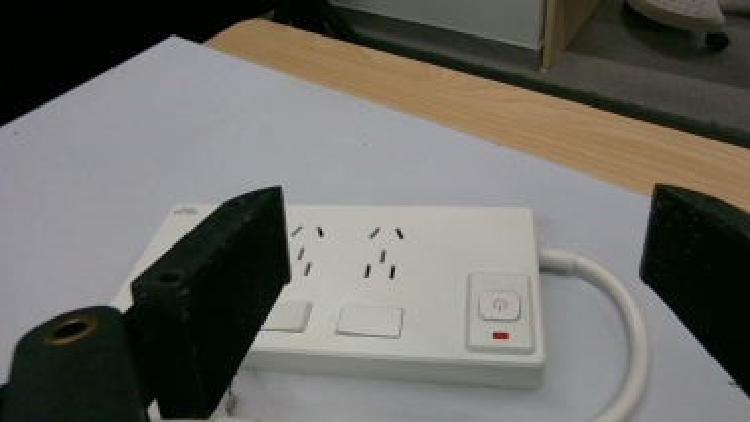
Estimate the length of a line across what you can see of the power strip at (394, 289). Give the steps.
Real size ≈ 8.6 cm
Edge pixels: (394, 379), (395, 208)
Size in pixels = √((395 - 394)² + (379 - 208)²) = 171 px
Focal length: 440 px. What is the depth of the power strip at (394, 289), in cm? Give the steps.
Depth = focal length × real size / size in pixels = 440 × 8.6 / 171 = 22.1 cm
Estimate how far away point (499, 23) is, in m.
1.434
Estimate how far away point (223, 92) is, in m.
0.398
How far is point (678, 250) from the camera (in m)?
0.089
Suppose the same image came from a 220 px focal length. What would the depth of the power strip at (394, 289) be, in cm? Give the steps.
Depth = focal length × real size / size in pixels = 220 × 8.6 / 171 = 11.1 cm
